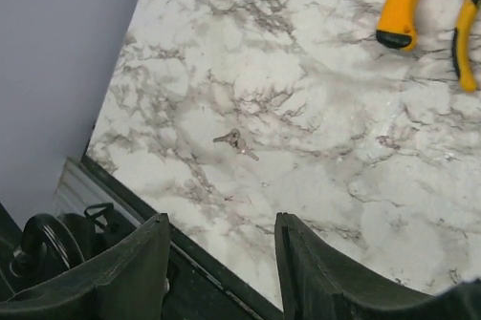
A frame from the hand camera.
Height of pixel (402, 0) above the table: 2 cm.
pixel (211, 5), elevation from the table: 0 cm.
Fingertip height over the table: 25 cm.
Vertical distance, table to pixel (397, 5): 2 cm.
